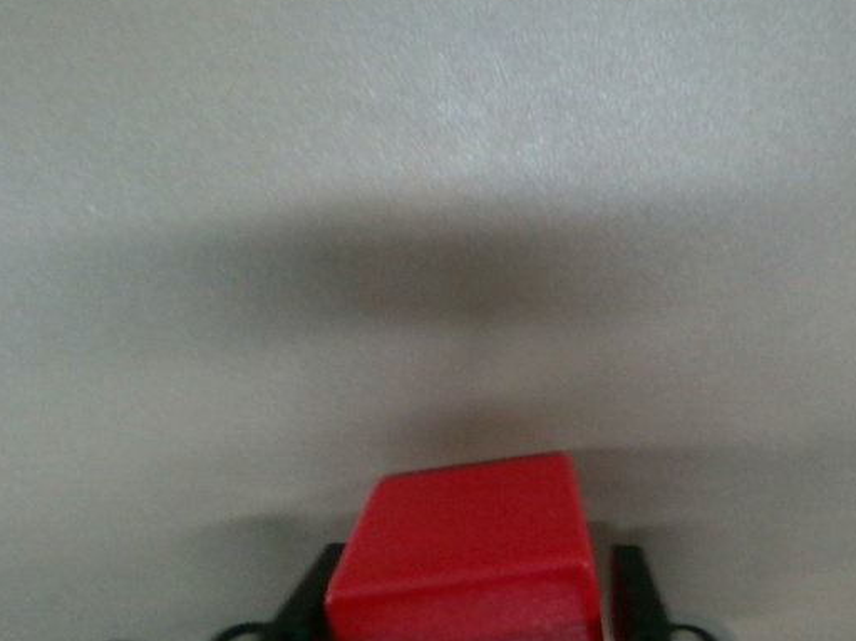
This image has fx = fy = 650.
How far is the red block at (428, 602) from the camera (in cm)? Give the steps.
Physical size ~ 4.9 cm
Endpoints: (327, 612), (595, 587)
Size in pixels = sqrt((595 - 327)**2 + (612 - 587)**2) = 269 px
Depth = focal length * physical size / size in pixels = 650 * 4.9 / 269 = 11.8 cm
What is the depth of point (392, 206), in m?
0.15
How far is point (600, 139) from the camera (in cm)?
14.5
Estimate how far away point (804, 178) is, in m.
0.15
